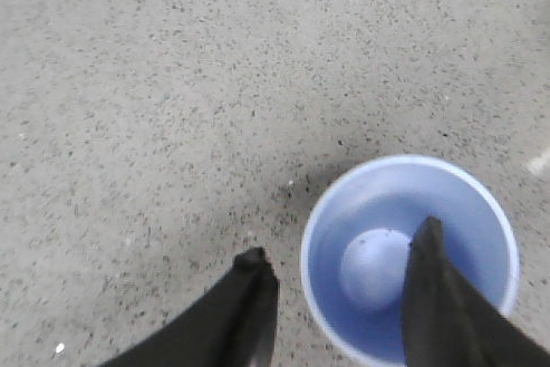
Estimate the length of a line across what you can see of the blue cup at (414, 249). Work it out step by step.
Real size ≈ 7.6 cm
Endpoints: (310, 309), (496, 203)
Apparent size = √((496 - 310)² + (309 - 203)²) = 214 px
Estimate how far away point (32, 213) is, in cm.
30.0
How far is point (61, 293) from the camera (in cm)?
29.0
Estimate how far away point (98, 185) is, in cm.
30.5
